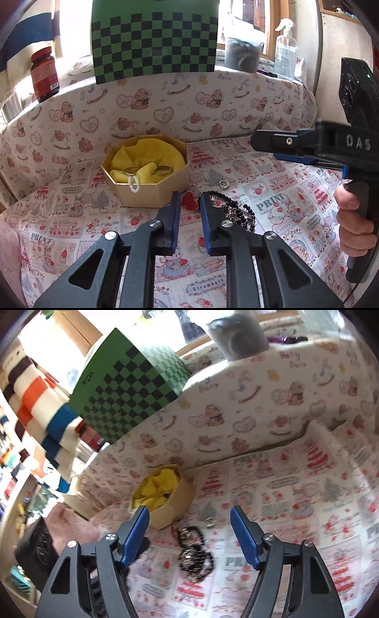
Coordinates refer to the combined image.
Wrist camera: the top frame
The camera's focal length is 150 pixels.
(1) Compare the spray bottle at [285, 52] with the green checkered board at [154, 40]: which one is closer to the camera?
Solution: The green checkered board.
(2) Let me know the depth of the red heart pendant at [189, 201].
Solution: 7.0 in.
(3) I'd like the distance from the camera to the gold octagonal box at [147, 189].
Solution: 6.0 in.
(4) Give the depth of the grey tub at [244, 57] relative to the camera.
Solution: 9.2 in.
